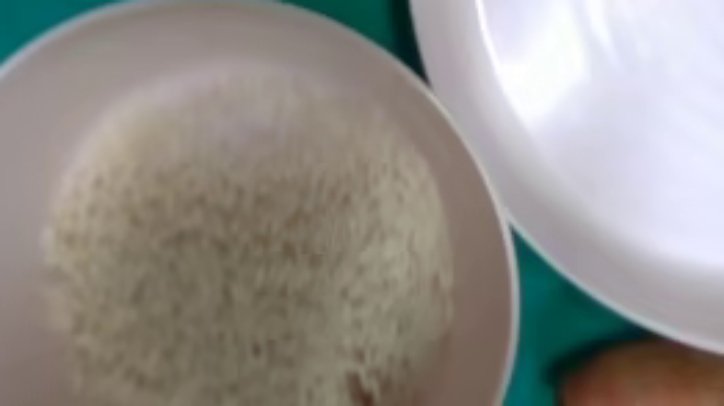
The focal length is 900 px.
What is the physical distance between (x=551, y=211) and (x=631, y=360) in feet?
0.126

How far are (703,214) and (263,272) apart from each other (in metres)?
0.104

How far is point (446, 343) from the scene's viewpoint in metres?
0.203

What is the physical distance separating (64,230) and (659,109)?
0.139 m

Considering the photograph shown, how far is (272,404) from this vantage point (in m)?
0.210

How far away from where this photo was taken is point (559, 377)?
8.72 inches

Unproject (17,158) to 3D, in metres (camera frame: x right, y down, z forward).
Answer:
(-0.070, -0.009, 0.187)

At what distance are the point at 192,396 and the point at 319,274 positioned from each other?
4.1 centimetres

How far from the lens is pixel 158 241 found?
211 mm

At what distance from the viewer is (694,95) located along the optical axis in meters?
0.205

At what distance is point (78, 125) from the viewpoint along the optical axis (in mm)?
200

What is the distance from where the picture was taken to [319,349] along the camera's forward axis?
208 mm

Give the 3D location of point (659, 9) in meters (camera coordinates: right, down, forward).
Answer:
(0.068, -0.044, 0.203)

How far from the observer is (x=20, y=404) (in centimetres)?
19.4

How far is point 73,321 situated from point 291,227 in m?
0.054

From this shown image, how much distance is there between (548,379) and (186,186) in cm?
10.0

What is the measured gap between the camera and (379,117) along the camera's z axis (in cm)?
19.6

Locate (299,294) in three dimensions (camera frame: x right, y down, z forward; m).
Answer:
(-0.014, 0.021, 0.207)
